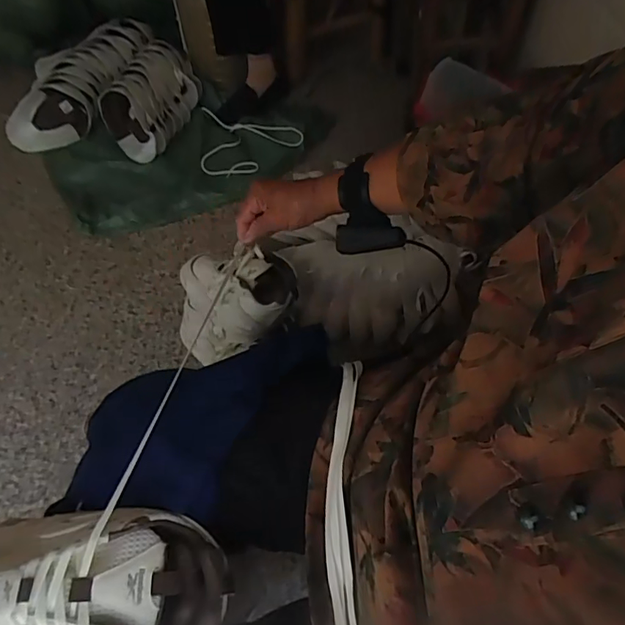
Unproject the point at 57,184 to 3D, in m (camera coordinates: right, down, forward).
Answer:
(-0.670, -0.336, 1.278)

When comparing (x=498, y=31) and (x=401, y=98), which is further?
(x=401, y=98)

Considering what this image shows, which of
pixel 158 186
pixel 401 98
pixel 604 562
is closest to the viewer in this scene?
pixel 604 562

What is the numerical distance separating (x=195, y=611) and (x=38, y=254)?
3.360 feet

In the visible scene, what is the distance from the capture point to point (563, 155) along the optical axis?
284mm

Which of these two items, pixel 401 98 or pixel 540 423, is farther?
pixel 401 98

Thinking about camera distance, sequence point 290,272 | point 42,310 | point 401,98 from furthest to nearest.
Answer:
point 401,98 > point 42,310 > point 290,272

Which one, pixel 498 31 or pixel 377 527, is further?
pixel 498 31

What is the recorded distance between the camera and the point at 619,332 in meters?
0.199

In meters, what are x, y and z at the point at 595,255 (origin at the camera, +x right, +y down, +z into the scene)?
(0.135, -0.027, 0.233)

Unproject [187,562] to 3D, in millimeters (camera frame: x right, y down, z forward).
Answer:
(-100, 199, 387)

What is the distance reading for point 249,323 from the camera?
0.786 metres

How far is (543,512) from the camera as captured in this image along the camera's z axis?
0.225 meters

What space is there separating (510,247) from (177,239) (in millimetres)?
980

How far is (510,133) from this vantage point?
1.111 ft

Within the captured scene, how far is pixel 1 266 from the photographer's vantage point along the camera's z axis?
1.134 metres

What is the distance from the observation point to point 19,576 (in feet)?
1.177

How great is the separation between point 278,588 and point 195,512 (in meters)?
0.414

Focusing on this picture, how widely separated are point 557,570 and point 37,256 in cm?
122.3

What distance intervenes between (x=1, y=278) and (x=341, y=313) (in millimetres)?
802

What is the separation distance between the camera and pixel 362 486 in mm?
357

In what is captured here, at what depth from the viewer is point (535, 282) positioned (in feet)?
0.850

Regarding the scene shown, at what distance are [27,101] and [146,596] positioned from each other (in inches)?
55.17
